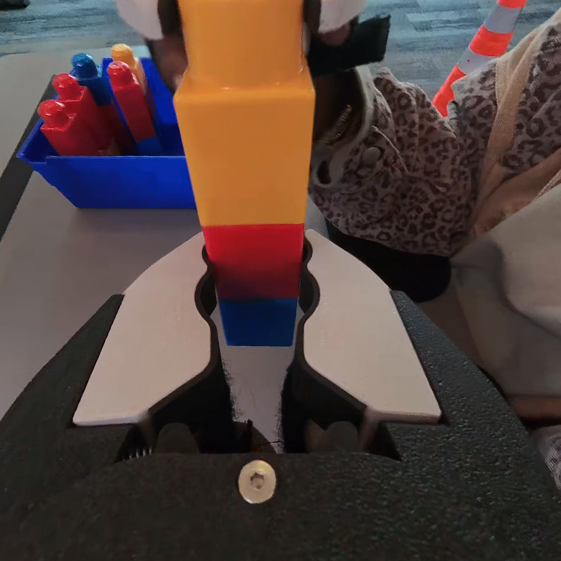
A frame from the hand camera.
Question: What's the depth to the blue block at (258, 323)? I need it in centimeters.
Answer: Around 13.9 centimeters

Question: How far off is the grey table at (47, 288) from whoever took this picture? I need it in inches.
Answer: Around 14.6 inches

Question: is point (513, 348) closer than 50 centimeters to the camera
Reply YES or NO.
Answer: YES

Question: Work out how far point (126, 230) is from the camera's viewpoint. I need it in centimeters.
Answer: Around 41.4 centimeters

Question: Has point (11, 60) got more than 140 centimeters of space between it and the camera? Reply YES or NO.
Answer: NO

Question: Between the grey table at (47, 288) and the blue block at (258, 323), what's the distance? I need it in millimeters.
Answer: Around 357 millimeters

